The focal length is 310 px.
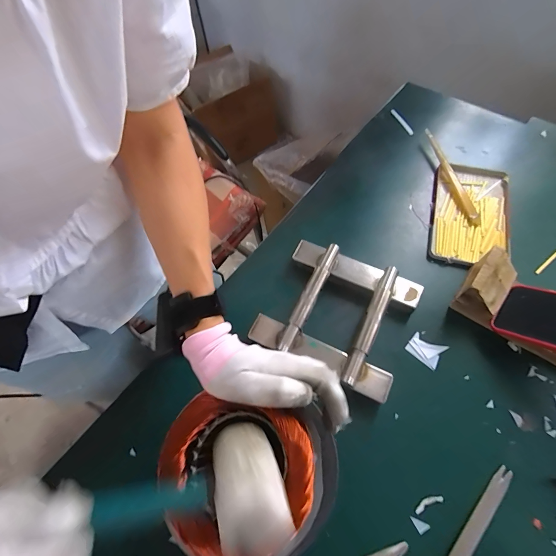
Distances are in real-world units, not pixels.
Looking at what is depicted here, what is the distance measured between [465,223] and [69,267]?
56.0 cm

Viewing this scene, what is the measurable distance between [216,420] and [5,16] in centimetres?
31.3

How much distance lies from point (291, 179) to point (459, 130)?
18.74 inches

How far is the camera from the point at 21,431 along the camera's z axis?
1085mm

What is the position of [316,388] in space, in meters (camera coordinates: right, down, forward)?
(0.032, 0.092, 0.256)

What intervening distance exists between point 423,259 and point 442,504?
1.065 feet

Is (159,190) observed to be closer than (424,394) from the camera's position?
Yes

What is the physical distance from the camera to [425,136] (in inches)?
23.16

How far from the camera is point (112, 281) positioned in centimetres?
34.2

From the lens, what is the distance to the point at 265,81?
1.403 meters

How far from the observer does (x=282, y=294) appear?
19.19 inches

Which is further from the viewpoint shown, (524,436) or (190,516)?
(524,436)

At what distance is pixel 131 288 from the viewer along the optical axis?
1.194 ft

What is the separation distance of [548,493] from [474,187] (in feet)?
1.480

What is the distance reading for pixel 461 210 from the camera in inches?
20.48

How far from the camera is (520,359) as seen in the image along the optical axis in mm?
417

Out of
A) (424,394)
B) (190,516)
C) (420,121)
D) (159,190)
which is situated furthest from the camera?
(420,121)

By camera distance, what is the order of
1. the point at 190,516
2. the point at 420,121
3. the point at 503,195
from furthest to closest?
the point at 420,121 → the point at 503,195 → the point at 190,516

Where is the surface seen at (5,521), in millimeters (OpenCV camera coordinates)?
(-153, 137, 173)

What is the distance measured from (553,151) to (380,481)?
651 millimetres

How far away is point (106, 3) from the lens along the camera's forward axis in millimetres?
166

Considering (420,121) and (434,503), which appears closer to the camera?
(434,503)

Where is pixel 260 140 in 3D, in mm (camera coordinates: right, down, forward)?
(-78, -608, 1361)
